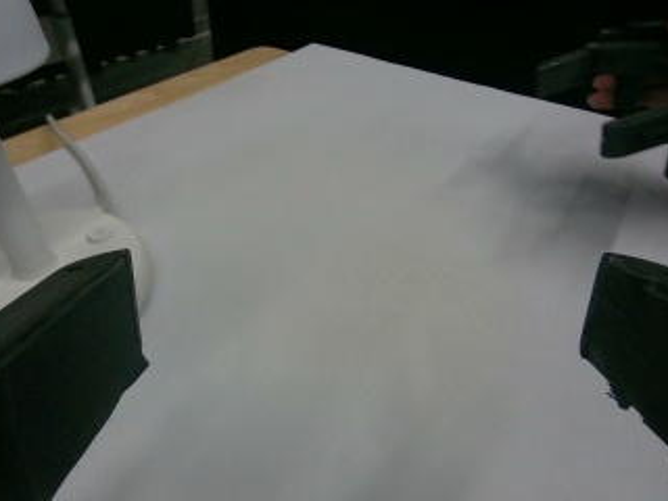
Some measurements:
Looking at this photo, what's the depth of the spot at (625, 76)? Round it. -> 34cm
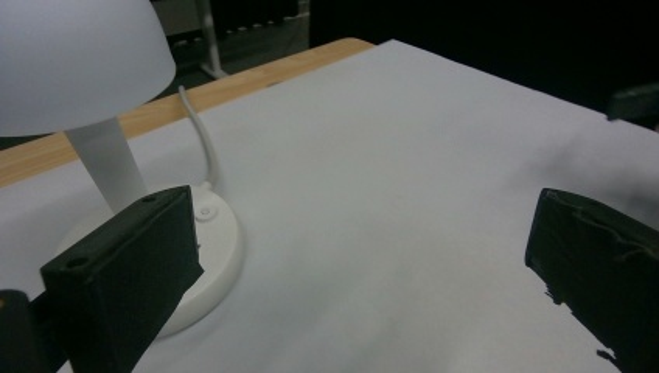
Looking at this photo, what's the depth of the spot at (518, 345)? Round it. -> 21cm
